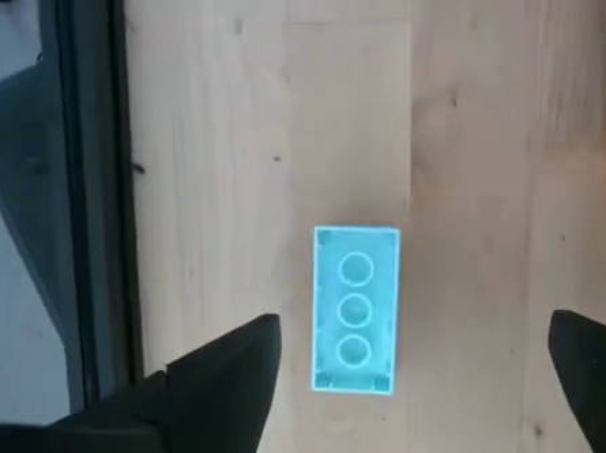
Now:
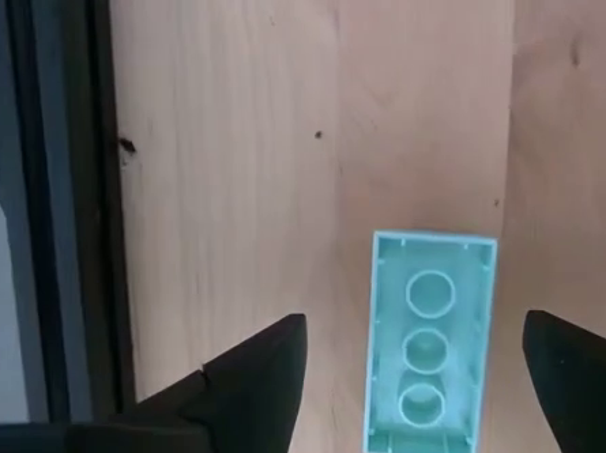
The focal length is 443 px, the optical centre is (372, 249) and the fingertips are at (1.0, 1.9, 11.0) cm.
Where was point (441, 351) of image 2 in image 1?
[366, 311]
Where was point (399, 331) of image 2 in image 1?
[335, 296]
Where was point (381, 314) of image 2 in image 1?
[322, 284]
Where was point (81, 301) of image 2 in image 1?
[107, 281]
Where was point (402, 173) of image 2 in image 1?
[336, 184]
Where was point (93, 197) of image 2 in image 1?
[114, 208]
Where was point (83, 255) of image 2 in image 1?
[108, 248]
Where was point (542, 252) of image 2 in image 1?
[438, 238]
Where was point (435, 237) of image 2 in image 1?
[357, 229]
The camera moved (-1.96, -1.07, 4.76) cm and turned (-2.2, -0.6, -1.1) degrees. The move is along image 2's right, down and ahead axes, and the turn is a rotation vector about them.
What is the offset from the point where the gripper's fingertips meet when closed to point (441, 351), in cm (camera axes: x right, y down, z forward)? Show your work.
In image 1: (366, 311)
Lens distortion: small
Without the rotation = (366, 311) rotated by (2.2, 0.6, 1.1) degrees = (370, 294)
Shift in x = 370 - 441 = -71 px
Pixels from centre = 370 - 372 = -2 px
Depth = (focal length × move right - pixels from centre × move ahead) / shift = (443 × (-1.96) - (-2) × 4.76) / (-71) = (-868.28 - (-9.52)) / (-71) = -858.76 / (-71) = 12.1 cm
Right of the camera = (x - centre x) × depth / focal length = (441 - 372) × 12.1 / 443 = 1.9 cm
Down from the camera = (y - centre y) × depth / focal length = (351 - 249) × 12.1 / 443 = 2.8 cm
From the fingertips = (right, down, depth) - fingertips = (1.9, 2.8, 12.1) - (1.0, 1.9, 11.0) = (0.9, 0.9, 1.1) cm
Would the fingertips close on that exact spot? maybe
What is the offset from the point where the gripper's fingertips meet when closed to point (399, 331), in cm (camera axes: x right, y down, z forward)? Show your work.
In image 1: (335, 296)
Lens distortion: small
Without the rotation = (335, 296) rotated by (2.2, 0.6, 1.1) degrees = (339, 278)
Shift in x = 339 - 399 = -60 px
Pixels from centre = 339 - 372 = -33 px
Depth = (focal length × move right - pixels from centre × move ahead) / shift = (443 × (-1.96) - (-33) × 4.76) / (-60) = (-868.28 - (-157.08)) / (-60) = -711.2 / (-60) = 11.9 cm
Right of the camera = (x - centre x) × depth / focal length = (399 - 372) × 11.9 / 443 = 0.7 cm
Down from the camera = (y - centre y) × depth / focal length = (331 - 249) × 11.9 / 443 = 2.2 cm
From the fingertips = (right, down, depth) - fingertips = (0.7, 2.2, 11.9) - (1.0, 1.9, 11.0) = (-0.3, 0.3, 0.9) cm
Would the fingertips close on that exact spot? maybe
